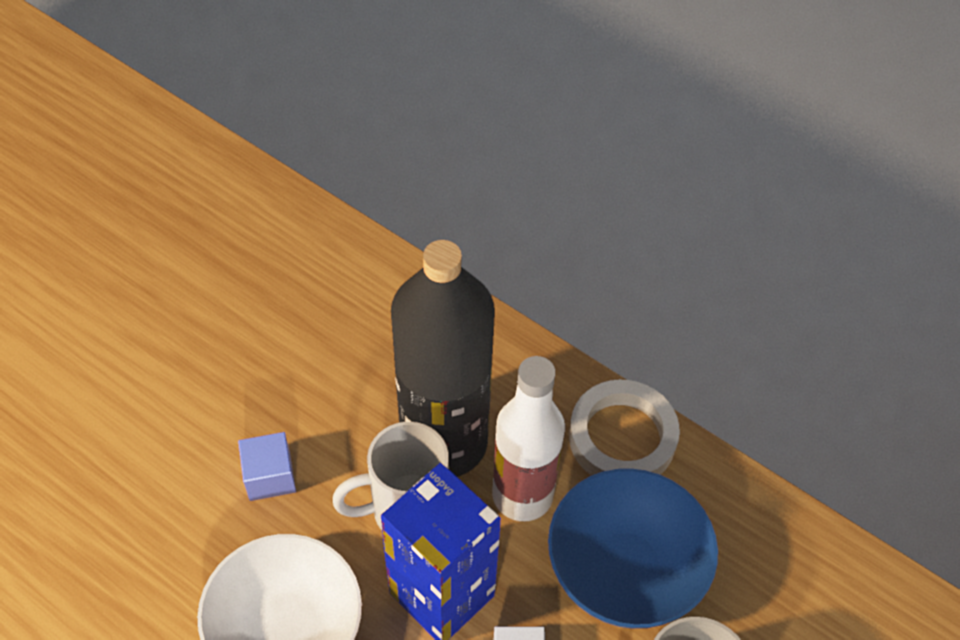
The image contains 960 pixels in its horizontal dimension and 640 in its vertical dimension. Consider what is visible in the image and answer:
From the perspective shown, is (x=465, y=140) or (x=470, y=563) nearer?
(x=470, y=563)

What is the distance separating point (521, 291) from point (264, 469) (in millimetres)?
1316

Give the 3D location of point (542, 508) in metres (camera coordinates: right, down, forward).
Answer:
(0.060, 0.180, 1.161)

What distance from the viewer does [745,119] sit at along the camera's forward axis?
2.68 meters

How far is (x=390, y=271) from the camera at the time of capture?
4.365 feet

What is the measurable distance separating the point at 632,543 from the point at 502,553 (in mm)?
124

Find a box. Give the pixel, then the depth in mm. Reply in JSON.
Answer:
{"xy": [441, 552], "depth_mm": 963}

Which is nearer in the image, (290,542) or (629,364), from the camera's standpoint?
(290,542)

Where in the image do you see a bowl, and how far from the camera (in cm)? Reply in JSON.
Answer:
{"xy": [632, 548], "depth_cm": 115.5}

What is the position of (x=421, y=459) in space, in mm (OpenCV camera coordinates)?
(-56, 133, 1160)

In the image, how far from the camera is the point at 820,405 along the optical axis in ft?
7.50

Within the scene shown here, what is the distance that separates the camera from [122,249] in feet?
4.39

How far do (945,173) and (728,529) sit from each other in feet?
5.59

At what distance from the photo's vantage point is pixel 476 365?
103.6cm

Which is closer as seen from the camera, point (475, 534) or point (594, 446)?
point (475, 534)

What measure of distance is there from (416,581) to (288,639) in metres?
0.16

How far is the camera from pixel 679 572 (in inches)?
44.72

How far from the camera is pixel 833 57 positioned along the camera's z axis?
2.79m

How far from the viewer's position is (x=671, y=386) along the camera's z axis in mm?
2304
